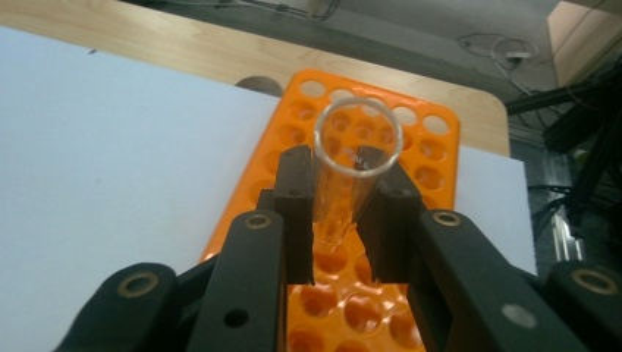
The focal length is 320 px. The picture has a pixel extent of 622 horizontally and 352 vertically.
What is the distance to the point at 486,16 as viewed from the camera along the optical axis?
165.6 centimetres

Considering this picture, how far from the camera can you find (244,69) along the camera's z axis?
32.9cm

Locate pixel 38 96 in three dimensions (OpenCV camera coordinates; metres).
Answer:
(-0.226, -0.066, 0.263)

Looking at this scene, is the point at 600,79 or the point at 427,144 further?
the point at 600,79

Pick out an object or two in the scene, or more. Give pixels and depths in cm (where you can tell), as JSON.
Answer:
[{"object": "clear glass tube", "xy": [352, 165]}, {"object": "orange rack", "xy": [421, 156], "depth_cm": 20.4}]

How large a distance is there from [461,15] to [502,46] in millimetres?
270

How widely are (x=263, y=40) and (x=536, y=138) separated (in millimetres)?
1293

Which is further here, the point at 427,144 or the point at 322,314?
the point at 427,144

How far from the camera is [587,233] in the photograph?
3.408 ft

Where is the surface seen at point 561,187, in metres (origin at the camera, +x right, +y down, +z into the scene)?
(0.865, 0.039, 1.093)

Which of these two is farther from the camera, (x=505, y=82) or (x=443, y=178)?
(x=505, y=82)

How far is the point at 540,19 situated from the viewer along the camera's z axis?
1693 mm

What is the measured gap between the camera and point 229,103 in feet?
0.909

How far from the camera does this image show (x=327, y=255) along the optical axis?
0.167 m

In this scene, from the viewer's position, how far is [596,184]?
3.342 ft

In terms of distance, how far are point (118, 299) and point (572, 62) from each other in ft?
6.040

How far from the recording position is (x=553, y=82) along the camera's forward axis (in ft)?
4.673

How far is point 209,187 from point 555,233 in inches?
47.60
